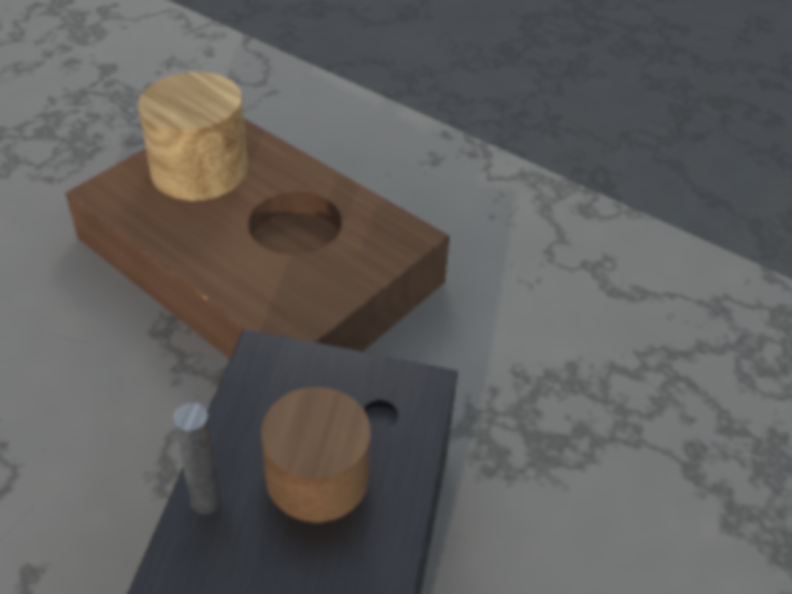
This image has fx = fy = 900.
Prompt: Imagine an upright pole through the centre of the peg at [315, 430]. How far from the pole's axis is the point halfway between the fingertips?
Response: 10 cm.

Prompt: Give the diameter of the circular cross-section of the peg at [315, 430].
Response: 3 cm.

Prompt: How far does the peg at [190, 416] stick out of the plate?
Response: 4 cm.

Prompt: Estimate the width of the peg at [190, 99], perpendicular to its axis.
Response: 4 cm.

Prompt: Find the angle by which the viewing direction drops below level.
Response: 46°.

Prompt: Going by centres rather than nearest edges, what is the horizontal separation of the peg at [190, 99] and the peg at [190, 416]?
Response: 18 cm.

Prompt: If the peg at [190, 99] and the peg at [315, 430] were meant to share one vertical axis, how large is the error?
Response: 18 cm.

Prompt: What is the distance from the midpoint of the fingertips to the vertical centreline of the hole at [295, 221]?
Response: 24 cm.

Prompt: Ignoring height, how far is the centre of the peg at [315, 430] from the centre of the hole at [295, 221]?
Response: 13 cm.

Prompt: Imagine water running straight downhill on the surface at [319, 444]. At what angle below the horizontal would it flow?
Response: 0°.

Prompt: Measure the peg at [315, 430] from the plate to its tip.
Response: 2 cm.

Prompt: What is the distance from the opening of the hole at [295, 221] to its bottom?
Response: 1 cm.

